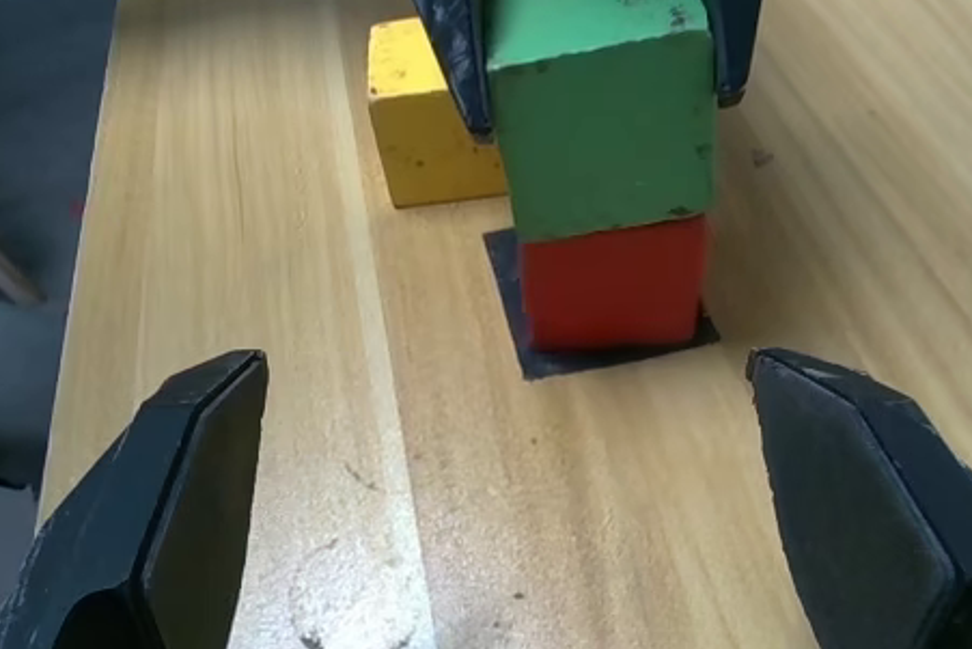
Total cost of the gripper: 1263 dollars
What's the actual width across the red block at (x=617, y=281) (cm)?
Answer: ~4.1 centimeters
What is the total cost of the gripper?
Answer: The total cost of the gripper is 1263 dollars.
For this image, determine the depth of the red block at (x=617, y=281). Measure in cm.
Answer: ~19.3 centimeters
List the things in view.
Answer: Coloured blocks, dark gripper jaws, black patch, wooden surface
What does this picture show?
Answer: A gripper's dark jaws frame a wooden surface where coloured blocks sit, with another pair of dark jaws around one of them.
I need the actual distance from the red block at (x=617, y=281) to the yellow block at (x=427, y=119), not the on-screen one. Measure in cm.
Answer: ~7.4 centimeters
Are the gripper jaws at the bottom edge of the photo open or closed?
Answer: They are open.
